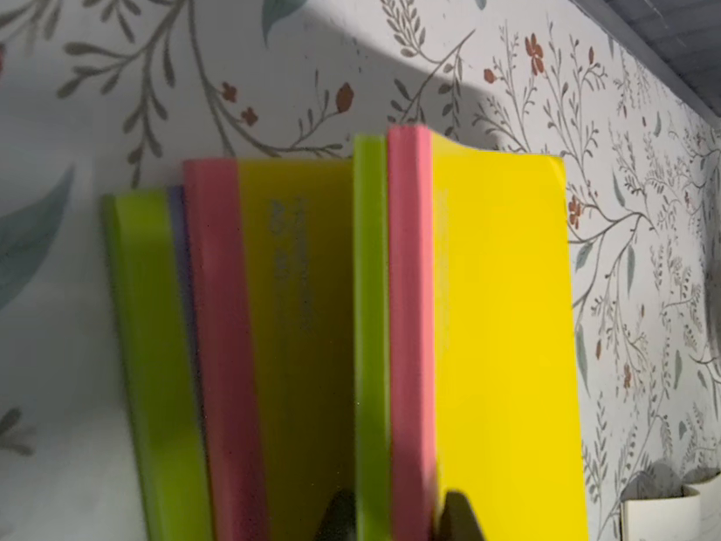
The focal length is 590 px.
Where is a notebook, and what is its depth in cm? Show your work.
Pixel: (147, 215)
Opposite edges: (136, 457), (204, 451)
Apparent size = √((204 − 136)² + (457 − 451)²) = 68 px
True size ≈ 1.2 cm
Distance from the camera = focal length × true size ÷ apparent size = 590 × 1.2 ÷ 68 = 10.4 cm
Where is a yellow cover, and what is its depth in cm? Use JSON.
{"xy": [286, 259], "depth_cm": 11.5}
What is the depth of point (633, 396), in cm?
34.0
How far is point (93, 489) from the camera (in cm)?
10.1
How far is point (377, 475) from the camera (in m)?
0.083
